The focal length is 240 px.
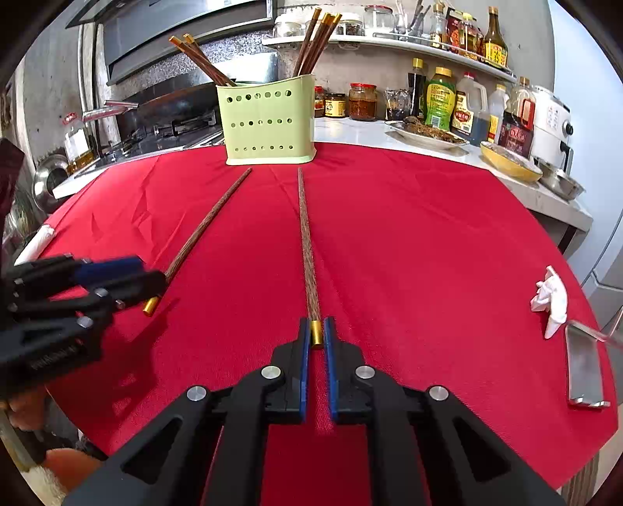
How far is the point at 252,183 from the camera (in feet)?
0.928

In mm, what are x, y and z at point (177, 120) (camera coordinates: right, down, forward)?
(-422, -448, 548)

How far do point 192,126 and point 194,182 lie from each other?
1.593 ft

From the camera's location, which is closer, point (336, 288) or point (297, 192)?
point (336, 288)

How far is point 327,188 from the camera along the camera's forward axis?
267mm

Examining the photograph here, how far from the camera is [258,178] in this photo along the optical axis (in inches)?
11.61

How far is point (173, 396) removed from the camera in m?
0.103

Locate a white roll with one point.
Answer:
(37, 243)

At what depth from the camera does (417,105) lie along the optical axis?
0.601 meters

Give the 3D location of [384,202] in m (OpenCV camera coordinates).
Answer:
(0.075, -0.068, 0.245)

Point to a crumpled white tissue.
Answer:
(550,299)

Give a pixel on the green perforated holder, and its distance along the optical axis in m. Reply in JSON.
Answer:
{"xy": [269, 121], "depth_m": 0.293}

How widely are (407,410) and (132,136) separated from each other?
119.1 cm

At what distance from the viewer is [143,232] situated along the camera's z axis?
0.217 m

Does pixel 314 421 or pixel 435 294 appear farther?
pixel 435 294

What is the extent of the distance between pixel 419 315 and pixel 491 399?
0.076 m

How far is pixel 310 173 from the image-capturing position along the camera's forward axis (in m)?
0.301

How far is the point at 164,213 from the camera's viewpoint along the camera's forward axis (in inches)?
9.60

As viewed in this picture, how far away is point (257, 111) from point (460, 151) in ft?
1.610

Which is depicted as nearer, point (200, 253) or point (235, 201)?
point (200, 253)
